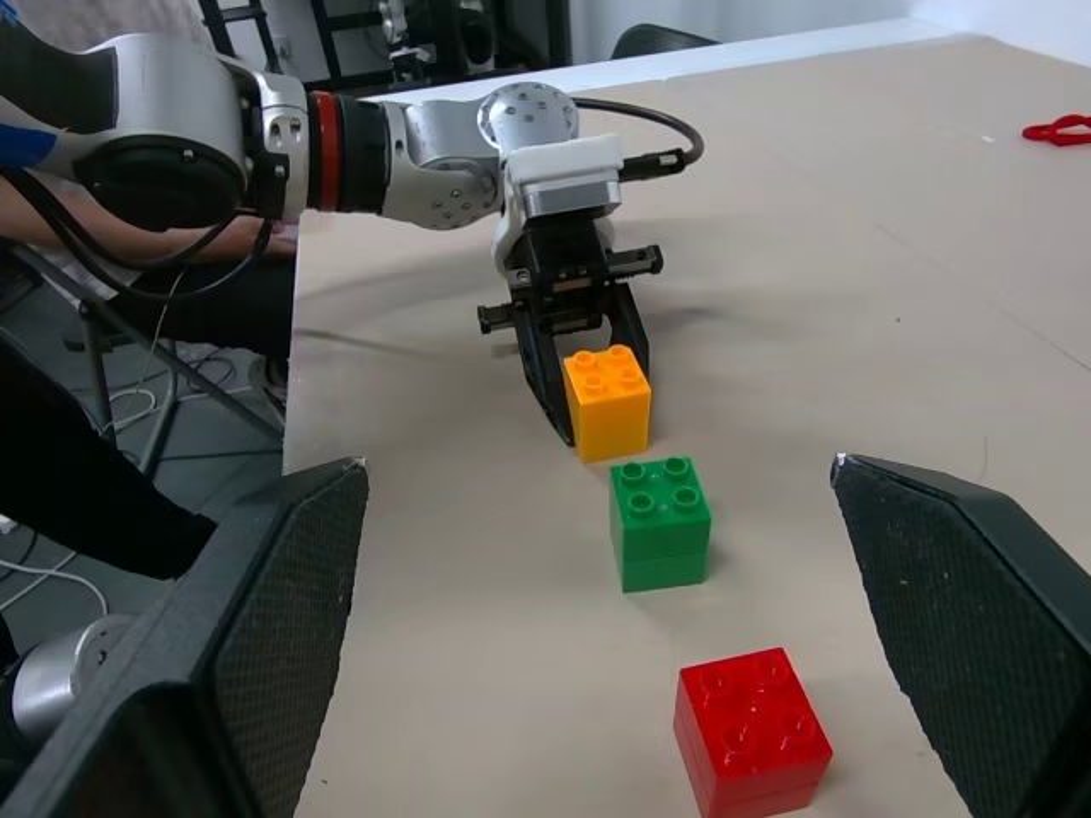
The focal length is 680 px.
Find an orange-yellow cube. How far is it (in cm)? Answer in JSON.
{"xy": [607, 391], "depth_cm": 28.2}
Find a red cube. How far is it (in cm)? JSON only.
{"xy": [756, 748], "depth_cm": 16.8}
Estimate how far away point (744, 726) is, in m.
0.17
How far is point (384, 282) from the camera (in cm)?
44.4
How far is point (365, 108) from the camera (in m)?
0.33
